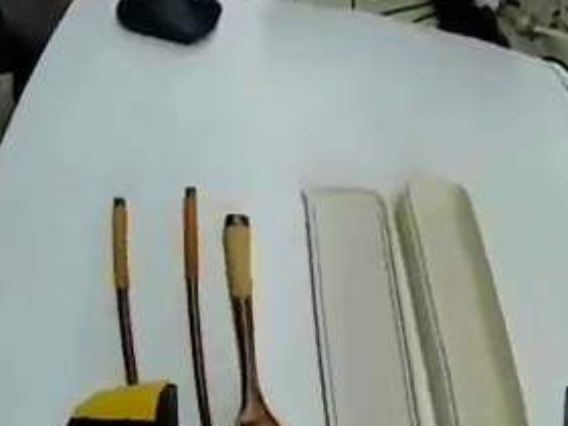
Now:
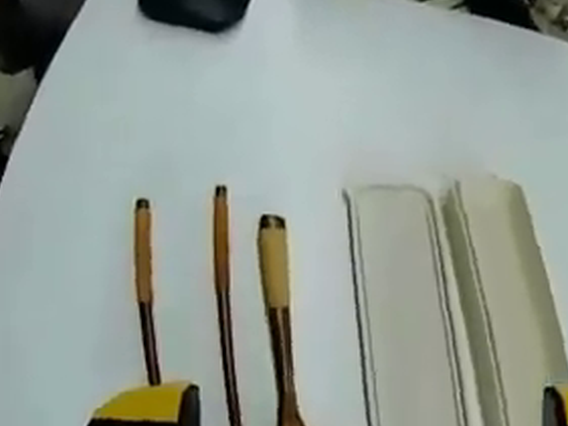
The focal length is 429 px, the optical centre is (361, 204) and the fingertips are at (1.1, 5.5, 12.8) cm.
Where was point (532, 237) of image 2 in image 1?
[478, 239]
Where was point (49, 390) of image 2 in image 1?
[31, 380]
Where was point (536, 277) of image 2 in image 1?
[482, 277]
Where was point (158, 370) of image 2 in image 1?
[133, 357]
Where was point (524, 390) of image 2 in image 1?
[471, 380]
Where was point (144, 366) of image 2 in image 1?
[121, 353]
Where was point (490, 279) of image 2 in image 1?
[436, 277]
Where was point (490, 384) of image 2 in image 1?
[438, 374]
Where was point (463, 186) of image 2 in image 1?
[414, 191]
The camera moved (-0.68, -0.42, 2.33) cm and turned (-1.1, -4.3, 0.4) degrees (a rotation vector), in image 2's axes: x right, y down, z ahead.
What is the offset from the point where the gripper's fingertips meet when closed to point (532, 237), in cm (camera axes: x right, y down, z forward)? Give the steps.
In image 1: (478, 239)
Lens distortion: too large to triangulate
Depth by eye ≈ 26.4 cm
Right of the camera ≈ 11.2 cm
Down from the camera ≈ 2.2 cm
From the fingertips = (right, down, depth) - fingertips = (11.2, 2.2, 26.4) - (1.1, 5.5, 12.8) = (10.1, -3.3, 13.6) cm
If I closed now, would that point be between the fingertips? no
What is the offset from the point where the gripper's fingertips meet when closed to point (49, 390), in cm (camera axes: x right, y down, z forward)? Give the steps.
In image 1: (31, 380)
Lens distortion: too large to triangulate
Depth by eye ≈ 16.4 cm
Right of the camera ≈ -16.3 cm
Down from the camera ≈ 9.8 cm
From the fingertips = (right, down, depth) - fingertips = (-16.3, 9.8, 16.4) - (1.1, 5.5, 12.8) = (-17.4, 4.3, 3.6) cm
If I closed now, would that point be between the fingertips? no
